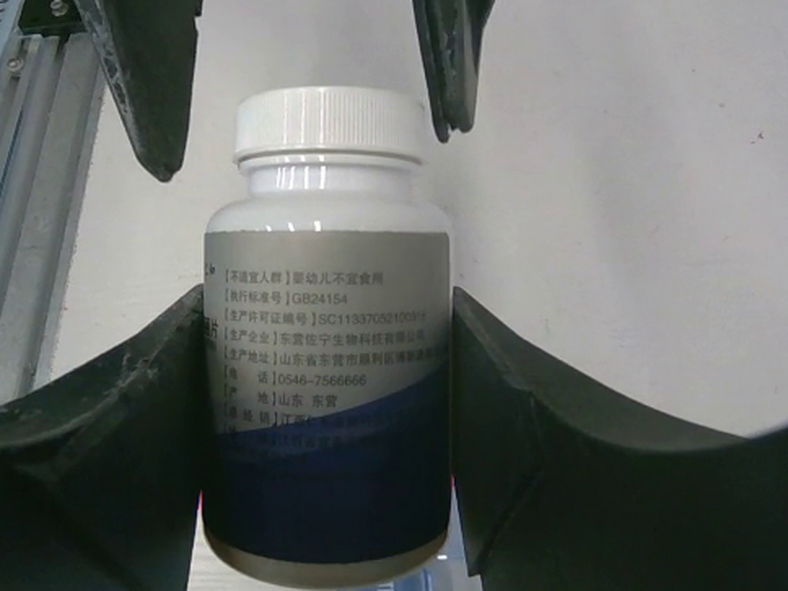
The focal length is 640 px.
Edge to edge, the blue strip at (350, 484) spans 2.5 centimetres.
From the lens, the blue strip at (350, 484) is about 10.5 centimetres away.
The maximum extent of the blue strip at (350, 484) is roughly 4.6 centimetres.
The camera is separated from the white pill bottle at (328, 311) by 10.5 centimetres.
